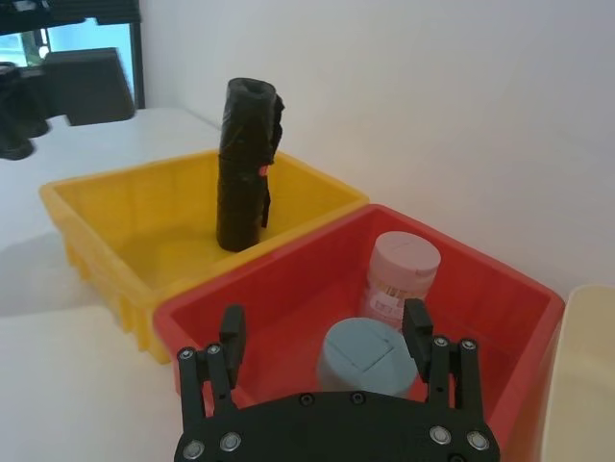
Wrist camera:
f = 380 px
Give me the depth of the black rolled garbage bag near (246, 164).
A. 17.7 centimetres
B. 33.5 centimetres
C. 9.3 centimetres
B
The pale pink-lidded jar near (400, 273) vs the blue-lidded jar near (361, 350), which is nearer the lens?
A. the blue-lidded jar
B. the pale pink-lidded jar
A
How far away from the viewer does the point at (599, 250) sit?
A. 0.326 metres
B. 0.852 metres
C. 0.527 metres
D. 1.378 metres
A
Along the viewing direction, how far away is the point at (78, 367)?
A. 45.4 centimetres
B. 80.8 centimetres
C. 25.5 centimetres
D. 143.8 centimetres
C
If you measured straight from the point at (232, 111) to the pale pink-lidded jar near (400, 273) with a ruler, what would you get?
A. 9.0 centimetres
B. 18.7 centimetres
B
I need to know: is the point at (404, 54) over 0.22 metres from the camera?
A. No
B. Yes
B
